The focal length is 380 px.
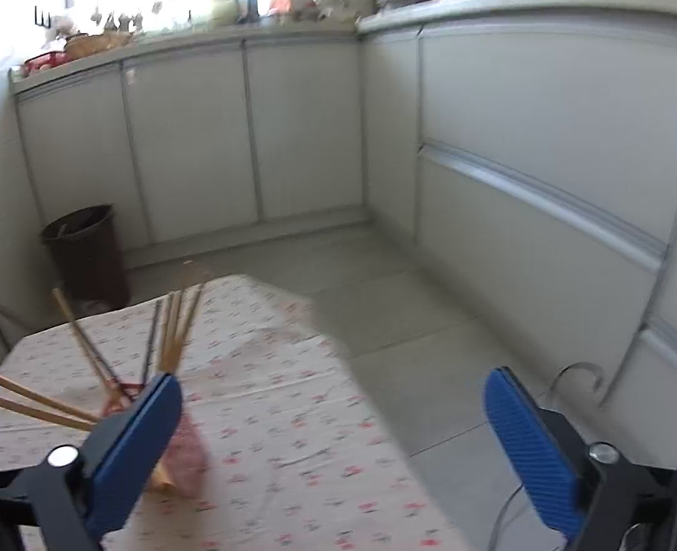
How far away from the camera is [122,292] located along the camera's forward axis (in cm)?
106.5

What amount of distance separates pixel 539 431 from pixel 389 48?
1.175 metres

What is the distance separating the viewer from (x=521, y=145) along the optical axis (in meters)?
0.648

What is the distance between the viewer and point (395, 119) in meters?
1.096

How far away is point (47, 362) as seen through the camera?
0.478 metres

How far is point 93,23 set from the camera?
1.193 meters

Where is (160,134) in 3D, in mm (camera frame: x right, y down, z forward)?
(-577, -455, 1086)

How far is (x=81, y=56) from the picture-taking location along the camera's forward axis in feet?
3.021

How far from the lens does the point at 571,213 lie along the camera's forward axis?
574 mm

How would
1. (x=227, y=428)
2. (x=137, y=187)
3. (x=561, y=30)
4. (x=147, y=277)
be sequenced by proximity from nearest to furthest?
(x=227, y=428) < (x=561, y=30) < (x=137, y=187) < (x=147, y=277)

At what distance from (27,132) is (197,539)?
130.1cm

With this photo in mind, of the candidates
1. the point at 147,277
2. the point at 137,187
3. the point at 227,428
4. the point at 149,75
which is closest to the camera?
the point at 227,428

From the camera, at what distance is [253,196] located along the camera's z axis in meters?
1.312

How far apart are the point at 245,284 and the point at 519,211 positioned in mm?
547

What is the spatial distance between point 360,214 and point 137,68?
3.239 feet

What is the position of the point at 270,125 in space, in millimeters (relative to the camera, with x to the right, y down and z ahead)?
(-227, -503, 1206)

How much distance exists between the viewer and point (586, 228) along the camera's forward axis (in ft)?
1.798

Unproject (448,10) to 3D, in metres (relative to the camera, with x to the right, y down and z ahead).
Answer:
(0.247, -0.585, 0.679)

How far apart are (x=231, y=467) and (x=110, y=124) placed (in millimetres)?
1127

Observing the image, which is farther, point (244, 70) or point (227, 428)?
point (244, 70)

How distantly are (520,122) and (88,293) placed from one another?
119.0 cm

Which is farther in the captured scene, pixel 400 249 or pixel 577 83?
pixel 400 249

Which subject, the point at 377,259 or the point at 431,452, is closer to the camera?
the point at 431,452
